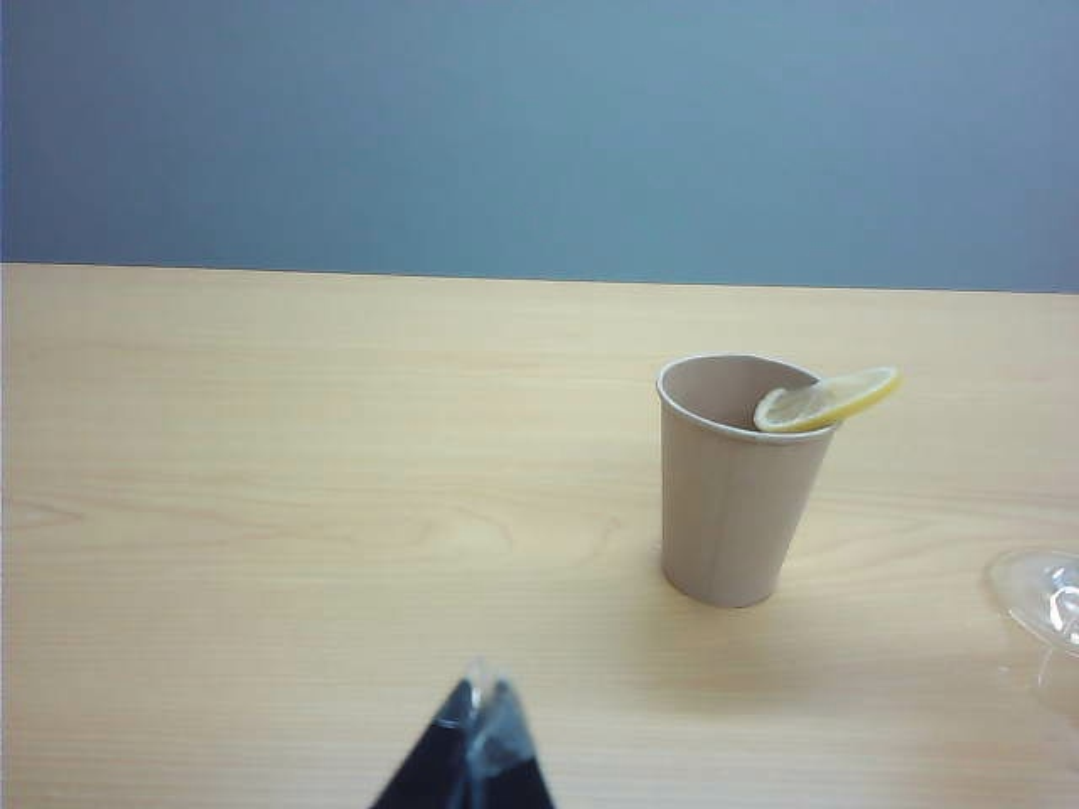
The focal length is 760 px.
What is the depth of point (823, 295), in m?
0.707
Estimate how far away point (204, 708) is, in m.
0.280
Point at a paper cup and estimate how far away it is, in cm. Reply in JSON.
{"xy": [737, 481], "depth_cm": 29.6}
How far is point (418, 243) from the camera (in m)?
0.715
